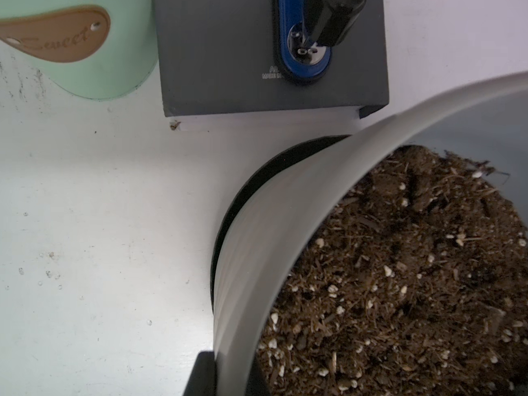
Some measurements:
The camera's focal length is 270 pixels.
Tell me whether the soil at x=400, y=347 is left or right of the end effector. Right, I think.
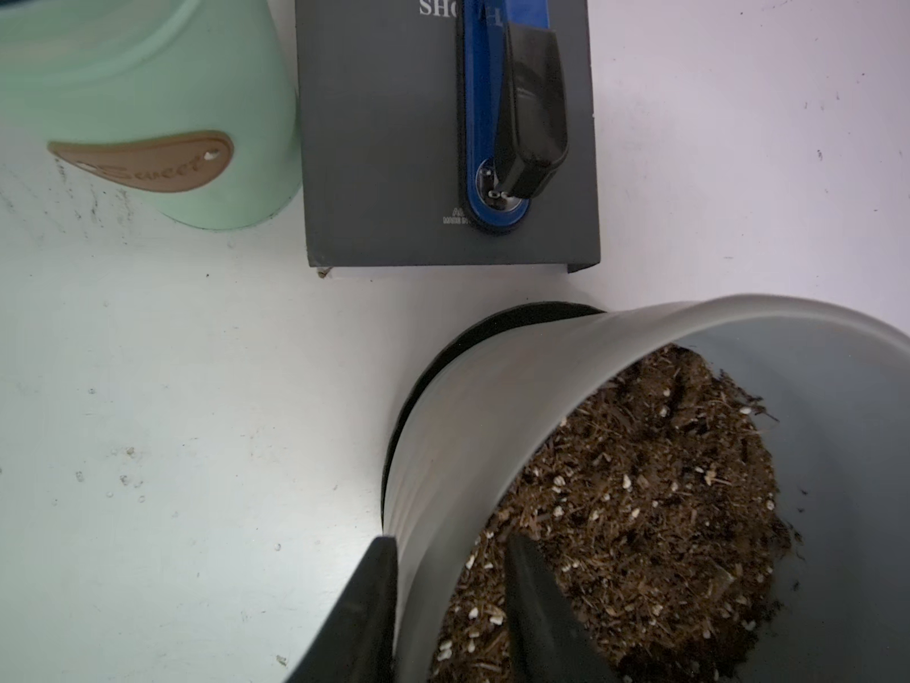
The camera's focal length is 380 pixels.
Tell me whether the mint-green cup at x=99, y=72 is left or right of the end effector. Left, I think.
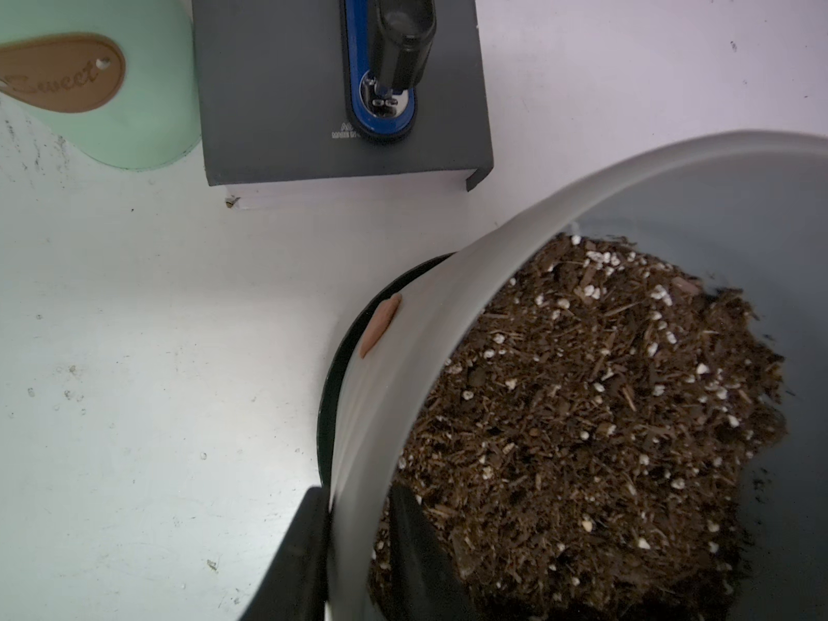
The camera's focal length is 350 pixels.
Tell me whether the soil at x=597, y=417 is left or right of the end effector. Right, I think.
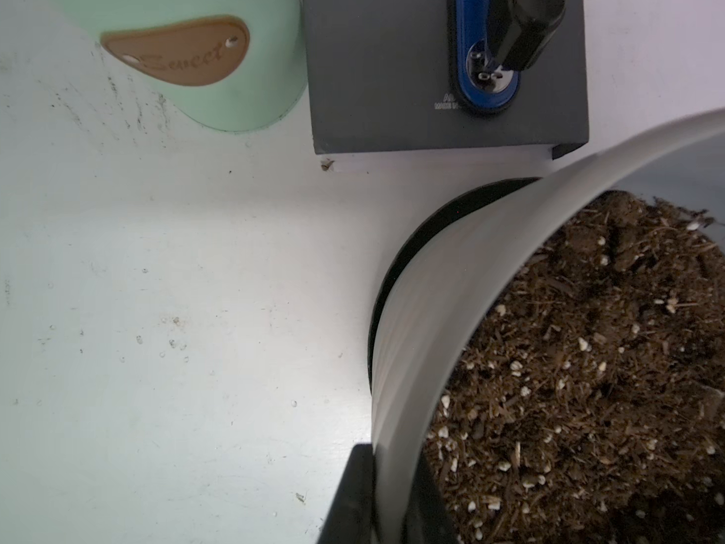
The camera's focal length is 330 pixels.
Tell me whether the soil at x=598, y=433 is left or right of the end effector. Right, I think.
